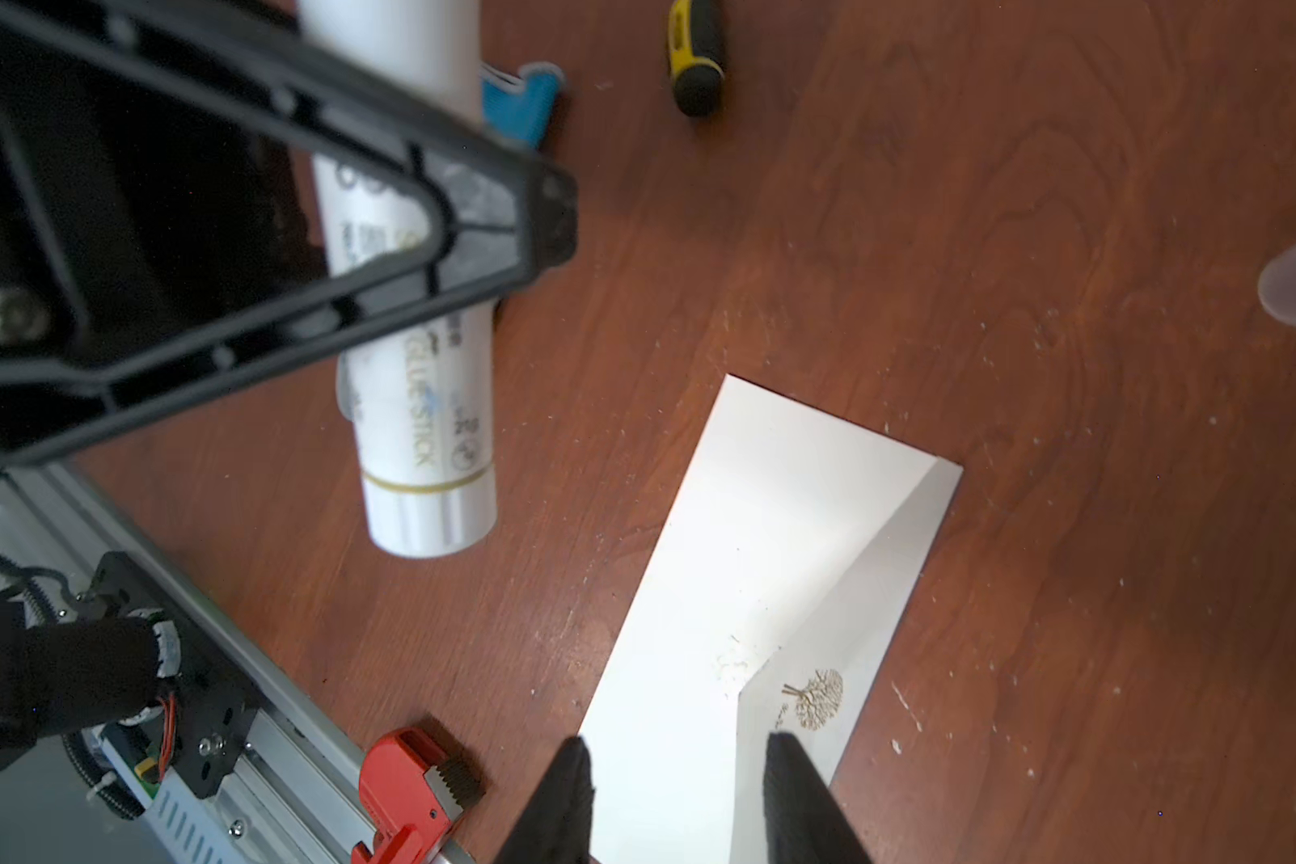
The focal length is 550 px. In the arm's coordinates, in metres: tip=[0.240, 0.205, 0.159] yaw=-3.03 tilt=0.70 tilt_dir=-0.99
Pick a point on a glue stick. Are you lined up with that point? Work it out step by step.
Glue stick: at (425, 436)
Going straight down, the gripper lands at: (794, 629)
Error right in the picture ≈ -0.039 m
Error up in the picture ≈ 0.054 m
Picture right, in the arm's axes = (cos(yaw), sin(yaw)) = (cos(-3.03), sin(-3.03)) = (-0.994, -0.111)
Picture up, in the arm's axes = (-sin(yaw), cos(yaw)) = (0.111, -0.994)
Move = error right × picture right + error up × picture up = -0.039 × (-0.994, -0.111) + 0.054 × (0.111, -0.994) = (0.045, -0.049) m
Goal = tip + move = (0.240, 0.205) + (0.045, -0.049) = (0.285, 0.156) m
Length of the move = √(0.045² + (-0.049)²) = 0.067 m
Lined up (within 0.02 m)? 0.067 ≥ 0.02, so no
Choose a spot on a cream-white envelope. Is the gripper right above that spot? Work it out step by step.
Cream-white envelope: at (740, 537)
Going straight down, the gripper lands at: (794, 629)
Error right in the picture ≈ -0.024 m
Error up in the picture ≈ 0.037 m
Picture right, in the arm's axes = (cos(yaw), sin(yaw)) = (cos(-3.03), sin(-3.03)) = (-0.994, -0.111)
Picture up, in the arm's axes = (-sin(yaw), cos(yaw)) = (0.111, -0.994)
Move = error right × picture right + error up × picture up = -0.024 × (-0.994, -0.111) + 0.037 × (0.111, -0.994) = (0.028, -0.034) m
Goal = tip + move = (0.240, 0.205) + (0.028, -0.034) = (0.268, 0.171) m
Length of the move = √(0.028² + (-0.034)²) = 0.044 m
Lined up (within 0.02 m)? 0.044 ≥ 0.02, so no
